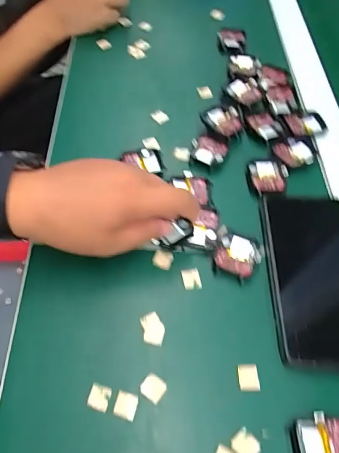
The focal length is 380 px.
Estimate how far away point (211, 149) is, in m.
0.414
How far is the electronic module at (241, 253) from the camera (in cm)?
35.0
